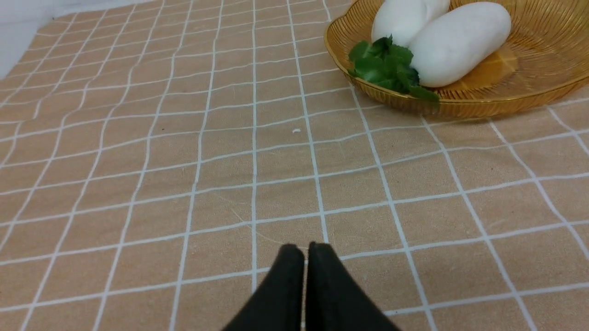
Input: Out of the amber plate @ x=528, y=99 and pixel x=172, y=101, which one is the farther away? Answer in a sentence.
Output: My answer is pixel x=172, y=101.
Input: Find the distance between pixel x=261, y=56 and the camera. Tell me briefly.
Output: 47.8 centimeters, roughly.
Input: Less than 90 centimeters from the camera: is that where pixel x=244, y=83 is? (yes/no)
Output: Yes
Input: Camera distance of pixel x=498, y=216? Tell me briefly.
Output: Roughly 26.7 centimeters.
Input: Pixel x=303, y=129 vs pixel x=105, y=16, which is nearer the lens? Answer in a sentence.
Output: That would be pixel x=303, y=129.
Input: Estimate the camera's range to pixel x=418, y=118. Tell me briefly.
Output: Somewhere near 34.9 centimeters.
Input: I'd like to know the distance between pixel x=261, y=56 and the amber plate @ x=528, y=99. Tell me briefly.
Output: Looks like 28.3 centimeters.
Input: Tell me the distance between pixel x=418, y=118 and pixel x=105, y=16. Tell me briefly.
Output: Straight line: 53.6 centimeters.
